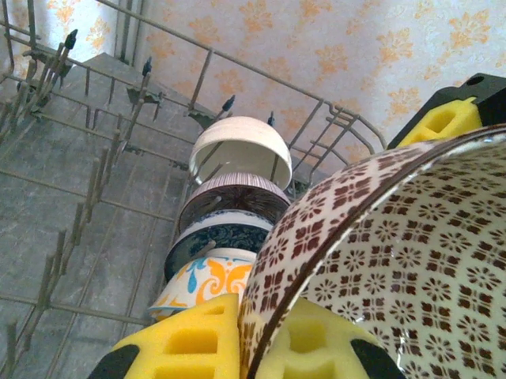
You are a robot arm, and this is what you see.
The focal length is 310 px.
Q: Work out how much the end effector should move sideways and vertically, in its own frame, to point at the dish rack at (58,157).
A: 9.1 inches left; 2.1 inches down
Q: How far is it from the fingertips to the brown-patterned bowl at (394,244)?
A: 2.8 inches
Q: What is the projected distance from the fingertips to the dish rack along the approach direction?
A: 10.8 inches
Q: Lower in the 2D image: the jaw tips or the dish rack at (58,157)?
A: the jaw tips
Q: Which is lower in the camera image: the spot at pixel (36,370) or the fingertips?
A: the spot at pixel (36,370)
